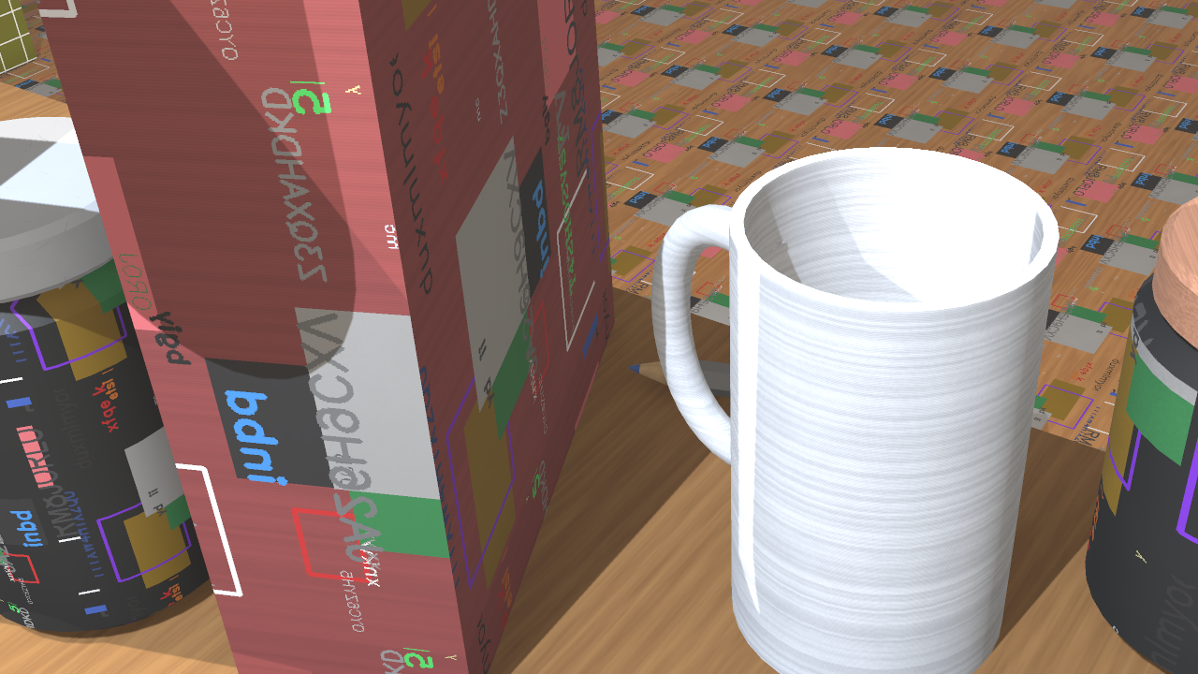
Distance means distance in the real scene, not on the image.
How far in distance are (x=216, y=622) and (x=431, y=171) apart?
15.2 centimetres

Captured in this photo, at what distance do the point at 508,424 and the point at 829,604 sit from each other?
0.087 m

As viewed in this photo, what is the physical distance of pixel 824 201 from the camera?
32.0 centimetres

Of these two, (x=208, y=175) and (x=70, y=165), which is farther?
(x=70, y=165)

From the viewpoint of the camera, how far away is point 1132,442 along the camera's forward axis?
30.8cm

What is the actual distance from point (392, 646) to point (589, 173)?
0.498 ft

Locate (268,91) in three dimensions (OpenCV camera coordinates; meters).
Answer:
(-0.057, -0.043, 0.244)

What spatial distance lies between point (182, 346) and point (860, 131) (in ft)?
5.716

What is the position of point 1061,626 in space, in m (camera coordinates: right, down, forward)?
(0.113, 0.070, 0.341)

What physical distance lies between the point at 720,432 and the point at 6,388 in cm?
17.1

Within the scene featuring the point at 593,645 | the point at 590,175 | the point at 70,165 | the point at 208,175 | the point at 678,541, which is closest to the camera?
the point at 208,175

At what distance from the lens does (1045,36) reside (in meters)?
2.165

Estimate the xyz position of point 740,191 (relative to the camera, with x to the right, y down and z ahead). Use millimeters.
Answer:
(184, -189, 1824)

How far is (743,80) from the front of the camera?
6.886 ft

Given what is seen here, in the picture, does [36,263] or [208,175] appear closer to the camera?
[208,175]

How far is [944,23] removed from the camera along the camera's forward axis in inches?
87.75

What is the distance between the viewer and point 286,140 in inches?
9.79

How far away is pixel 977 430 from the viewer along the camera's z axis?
0.283 metres

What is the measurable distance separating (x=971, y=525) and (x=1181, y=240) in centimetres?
7.4

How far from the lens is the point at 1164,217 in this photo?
1.708m

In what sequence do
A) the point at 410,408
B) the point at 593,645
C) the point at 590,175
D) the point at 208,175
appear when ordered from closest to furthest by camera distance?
the point at 208,175
the point at 410,408
the point at 593,645
the point at 590,175

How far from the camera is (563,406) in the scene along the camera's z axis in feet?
1.300

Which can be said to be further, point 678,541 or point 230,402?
point 678,541
